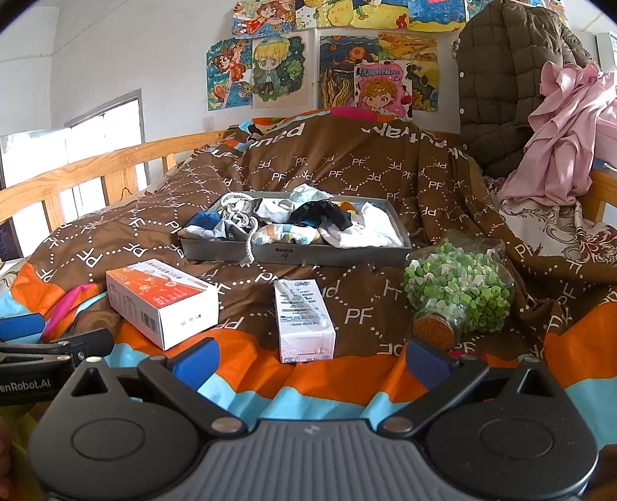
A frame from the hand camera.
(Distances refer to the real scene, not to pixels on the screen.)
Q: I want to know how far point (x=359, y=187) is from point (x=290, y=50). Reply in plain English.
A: The segment joining point (x=359, y=187) and point (x=290, y=50) has a length of 0.896 metres.
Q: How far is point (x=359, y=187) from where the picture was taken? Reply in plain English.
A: The depth at point (x=359, y=187) is 0.683 metres.
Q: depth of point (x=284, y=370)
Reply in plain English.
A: The depth of point (x=284, y=370) is 0.257 metres.
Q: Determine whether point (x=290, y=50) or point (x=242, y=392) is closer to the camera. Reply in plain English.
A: In this photo, of point (x=290, y=50) and point (x=242, y=392), the one closer to the camera is point (x=242, y=392).
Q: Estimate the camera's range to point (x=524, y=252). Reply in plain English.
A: Measured from the camera, point (x=524, y=252) is 0.333 metres away.
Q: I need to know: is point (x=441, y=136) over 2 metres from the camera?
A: no
